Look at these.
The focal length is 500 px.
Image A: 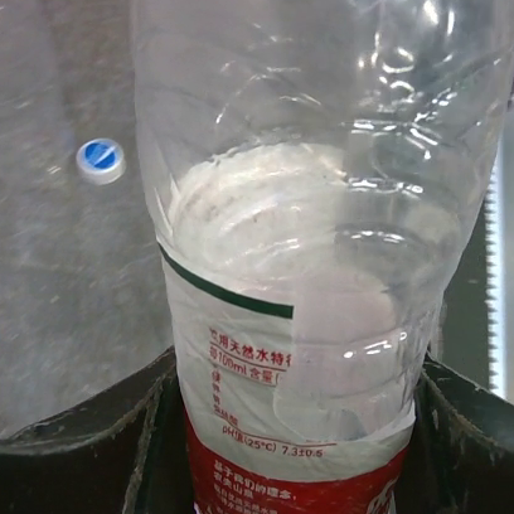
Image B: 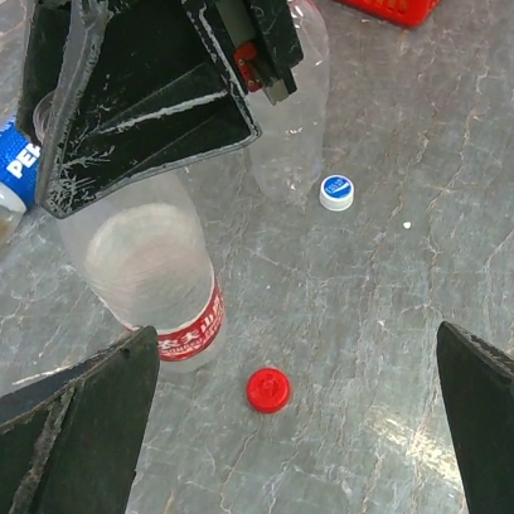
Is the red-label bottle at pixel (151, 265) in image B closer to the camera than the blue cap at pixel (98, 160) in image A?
Yep.
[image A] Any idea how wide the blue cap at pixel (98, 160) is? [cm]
3.6 centimetres.
